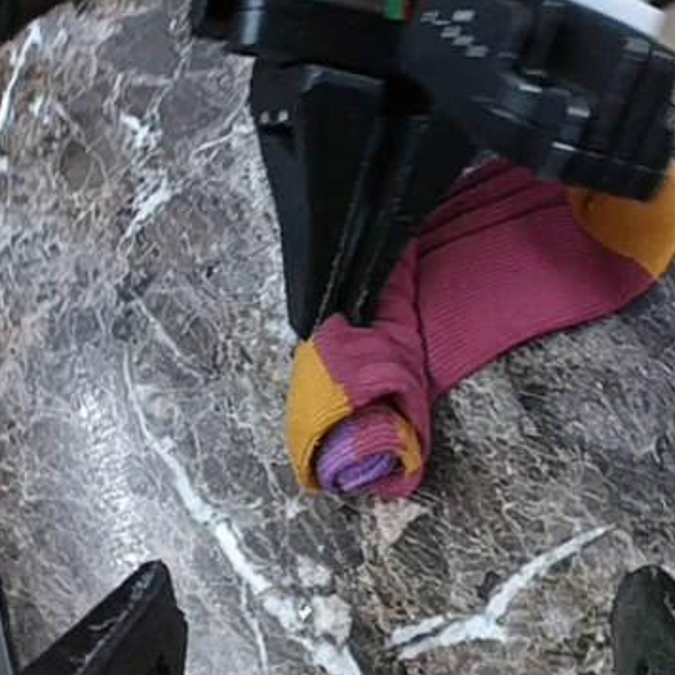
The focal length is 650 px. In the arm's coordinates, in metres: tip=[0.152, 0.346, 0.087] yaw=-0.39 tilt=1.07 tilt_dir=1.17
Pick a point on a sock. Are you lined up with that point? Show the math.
Sock: pixel (523, 257)
Going straight down, the gripper lands at: (402, 637)
Offset right in the image ≈ 0.042 m
Offset up in the image ≈ 0.120 m
Image right, in the arm's axes = (cos(yaw), sin(yaw)) = (cos(-0.39), sin(-0.39)) = (0.925, -0.380)
Image up, in the arm's axes = (-sin(yaw), cos(yaw)) = (0.380, 0.925)
Move = offset right × image right + offset up × image up = 0.042 × (0.925, -0.380) + 0.120 × (0.380, 0.925) = (0.084, 0.095) m
New position = tip + move = (0.152, 0.346) + (0.084, 0.095) = (0.236, 0.441) m
Length of the move = √(0.084² + 0.095²) = 0.127 m
Lined up (within 0.02 m)? 0.127 ≥ 0.02, so no
